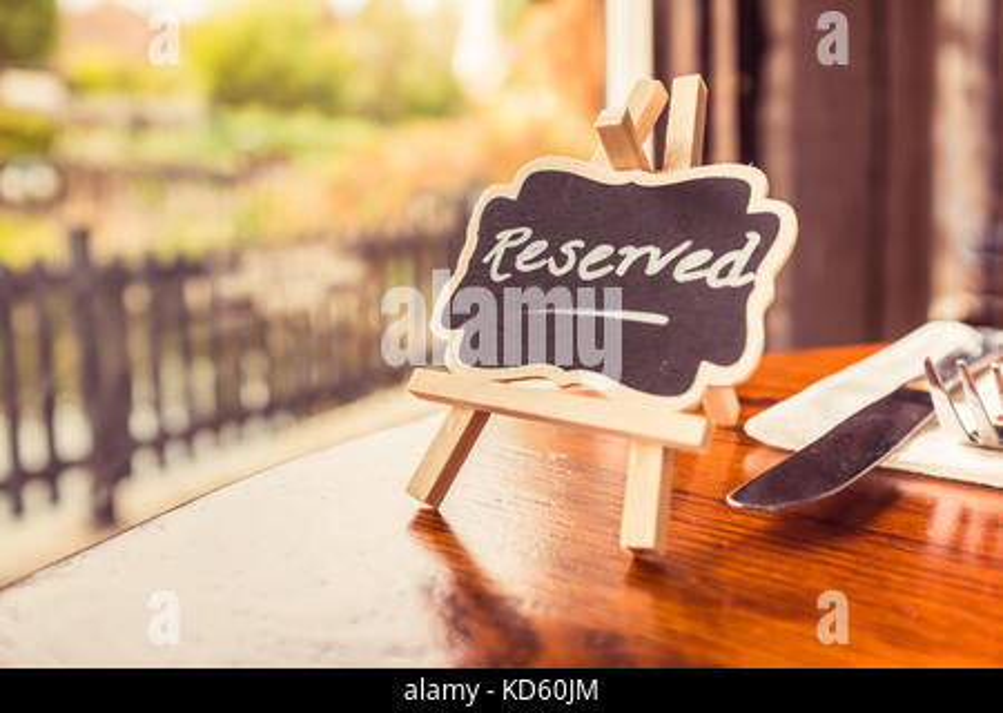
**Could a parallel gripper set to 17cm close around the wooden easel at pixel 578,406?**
Yes.

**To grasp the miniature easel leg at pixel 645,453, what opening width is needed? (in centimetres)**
About 1.0cm.

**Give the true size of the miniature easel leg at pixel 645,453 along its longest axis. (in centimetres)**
About 14.4cm.

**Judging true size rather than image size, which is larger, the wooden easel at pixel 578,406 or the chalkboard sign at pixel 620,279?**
The wooden easel.

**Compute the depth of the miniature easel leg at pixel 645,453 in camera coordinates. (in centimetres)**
About 45.3cm.

